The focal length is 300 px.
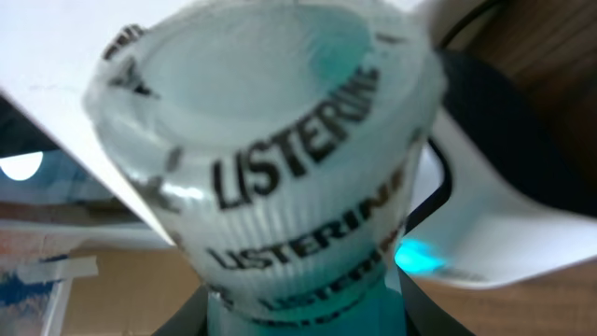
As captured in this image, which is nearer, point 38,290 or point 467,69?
point 467,69

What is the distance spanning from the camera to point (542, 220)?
0.338 ft

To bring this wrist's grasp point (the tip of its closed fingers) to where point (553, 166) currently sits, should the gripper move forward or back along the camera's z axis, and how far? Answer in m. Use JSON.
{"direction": "forward", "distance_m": 0.028}

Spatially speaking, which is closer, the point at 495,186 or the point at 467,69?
the point at 495,186

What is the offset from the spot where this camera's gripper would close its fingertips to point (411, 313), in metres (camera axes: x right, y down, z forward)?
(0.023, -0.006, -0.035)

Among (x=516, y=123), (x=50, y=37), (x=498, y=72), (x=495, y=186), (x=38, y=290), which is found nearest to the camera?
(x=495, y=186)

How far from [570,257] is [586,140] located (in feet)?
0.163

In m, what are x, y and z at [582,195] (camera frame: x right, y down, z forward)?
(0.110, 0.011, 0.115)

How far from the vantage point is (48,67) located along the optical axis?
0.215 m

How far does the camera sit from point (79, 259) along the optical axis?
0.804 metres

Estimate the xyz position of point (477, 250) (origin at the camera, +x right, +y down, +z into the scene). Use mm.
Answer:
(70, 32, 116)

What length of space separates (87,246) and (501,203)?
983 mm

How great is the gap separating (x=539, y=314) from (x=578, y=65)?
0.114 metres

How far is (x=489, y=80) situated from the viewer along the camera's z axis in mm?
152

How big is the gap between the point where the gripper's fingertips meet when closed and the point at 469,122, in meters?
0.094

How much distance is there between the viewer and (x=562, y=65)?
137mm

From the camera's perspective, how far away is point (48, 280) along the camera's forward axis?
30.37 inches

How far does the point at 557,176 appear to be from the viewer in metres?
0.119

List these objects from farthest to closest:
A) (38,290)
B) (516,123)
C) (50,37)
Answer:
(38,290) > (50,37) > (516,123)

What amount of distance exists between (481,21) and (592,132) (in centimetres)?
9.6

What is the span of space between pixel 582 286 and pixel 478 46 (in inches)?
5.53

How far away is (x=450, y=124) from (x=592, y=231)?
61mm

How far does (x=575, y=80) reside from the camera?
132mm

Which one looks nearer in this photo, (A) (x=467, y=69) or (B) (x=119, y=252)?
(A) (x=467, y=69)

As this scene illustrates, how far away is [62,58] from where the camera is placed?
20.6 cm

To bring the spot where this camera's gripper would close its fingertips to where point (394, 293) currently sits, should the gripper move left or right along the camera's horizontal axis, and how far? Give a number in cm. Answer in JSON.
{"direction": "right", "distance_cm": 2.2}

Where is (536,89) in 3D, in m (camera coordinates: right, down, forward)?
(0.120, -0.039, 0.149)
